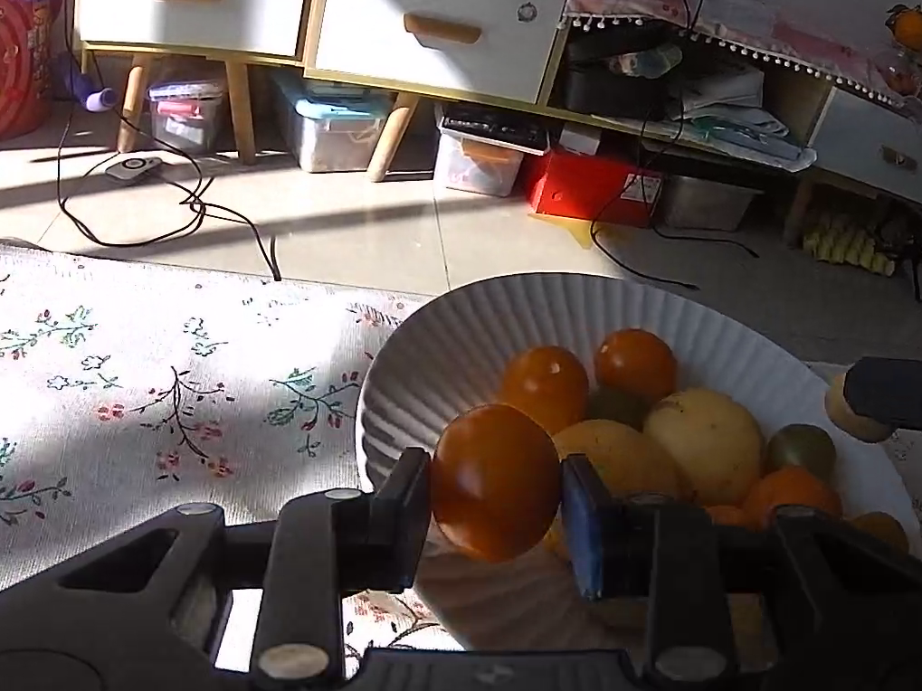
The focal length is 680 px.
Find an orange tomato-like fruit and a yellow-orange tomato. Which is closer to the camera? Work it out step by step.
Orange tomato-like fruit: pixel (632, 360), depth ~ 24.4 cm
Yellow-orange tomato: pixel (547, 384), depth ~ 21.5 cm
Comparison: 21.5 < 24.4
Answer: yellow-orange tomato
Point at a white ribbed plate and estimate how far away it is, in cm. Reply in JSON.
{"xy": [441, 364], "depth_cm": 22.9}
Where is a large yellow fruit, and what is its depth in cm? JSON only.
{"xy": [708, 433], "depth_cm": 22.0}
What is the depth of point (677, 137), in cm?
104.5
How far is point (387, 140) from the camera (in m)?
1.056
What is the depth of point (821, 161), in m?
1.141
